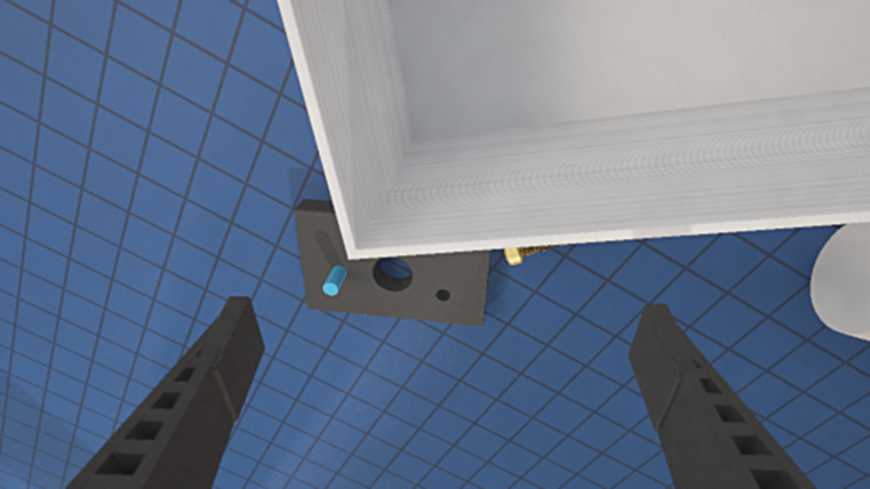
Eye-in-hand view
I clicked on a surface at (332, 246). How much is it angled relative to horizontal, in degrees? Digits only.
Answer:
0
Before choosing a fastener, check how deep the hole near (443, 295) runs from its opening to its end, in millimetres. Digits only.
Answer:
5
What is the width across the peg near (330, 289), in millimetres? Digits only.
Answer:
7
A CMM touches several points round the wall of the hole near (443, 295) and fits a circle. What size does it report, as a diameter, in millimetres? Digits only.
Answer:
7
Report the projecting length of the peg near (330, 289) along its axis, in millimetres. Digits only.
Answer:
14
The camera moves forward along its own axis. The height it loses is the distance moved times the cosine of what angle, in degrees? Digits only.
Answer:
30
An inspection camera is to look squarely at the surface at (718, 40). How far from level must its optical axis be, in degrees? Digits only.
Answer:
90
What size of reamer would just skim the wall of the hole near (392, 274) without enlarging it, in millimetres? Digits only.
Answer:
19
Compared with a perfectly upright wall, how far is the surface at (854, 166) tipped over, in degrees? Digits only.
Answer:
0
